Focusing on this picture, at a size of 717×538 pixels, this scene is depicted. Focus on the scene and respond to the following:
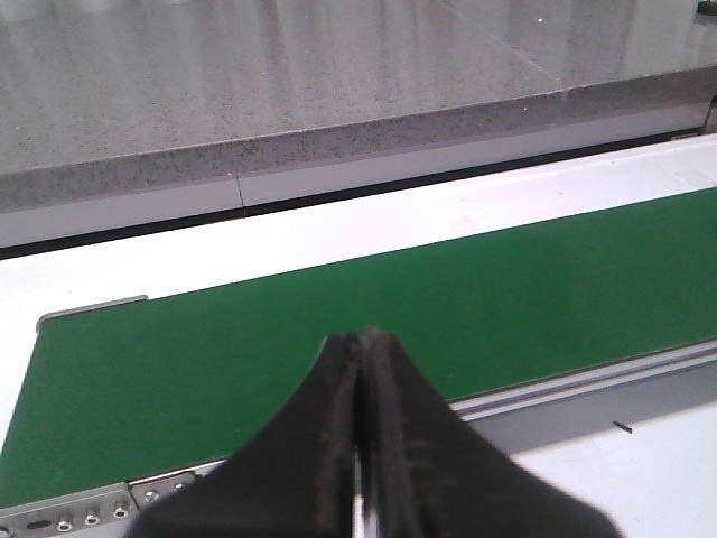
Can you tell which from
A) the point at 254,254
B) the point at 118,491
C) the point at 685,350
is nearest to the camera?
the point at 118,491

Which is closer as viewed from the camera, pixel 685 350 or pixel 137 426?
pixel 137 426

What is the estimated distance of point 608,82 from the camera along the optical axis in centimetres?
62.9

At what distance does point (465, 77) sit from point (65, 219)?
477mm

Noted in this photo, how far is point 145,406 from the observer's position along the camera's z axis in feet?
1.111

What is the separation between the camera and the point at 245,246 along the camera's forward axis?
579mm

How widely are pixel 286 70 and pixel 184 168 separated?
0.752 ft

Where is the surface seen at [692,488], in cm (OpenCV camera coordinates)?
(20.8, 15.2, 34.5)

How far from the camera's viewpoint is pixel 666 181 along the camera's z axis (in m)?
0.635

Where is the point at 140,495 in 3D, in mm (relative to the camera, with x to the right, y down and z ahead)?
(-119, 137, 302)

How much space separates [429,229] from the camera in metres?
0.585

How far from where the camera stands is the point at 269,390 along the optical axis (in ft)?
1.124

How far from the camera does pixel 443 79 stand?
0.666 metres

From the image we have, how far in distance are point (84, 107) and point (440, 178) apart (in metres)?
0.428

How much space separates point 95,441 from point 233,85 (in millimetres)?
478

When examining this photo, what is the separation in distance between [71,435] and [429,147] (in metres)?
0.450

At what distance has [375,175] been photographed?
637 mm

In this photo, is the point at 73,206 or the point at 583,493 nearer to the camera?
the point at 583,493

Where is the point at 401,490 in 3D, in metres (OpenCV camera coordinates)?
(0.005, 0.027, 0.060)

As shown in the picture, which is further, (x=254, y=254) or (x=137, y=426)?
(x=254, y=254)

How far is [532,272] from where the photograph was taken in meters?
0.412

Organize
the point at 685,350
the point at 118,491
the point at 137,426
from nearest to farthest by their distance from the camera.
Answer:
the point at 118,491 → the point at 137,426 → the point at 685,350

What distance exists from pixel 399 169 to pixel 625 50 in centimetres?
34.3
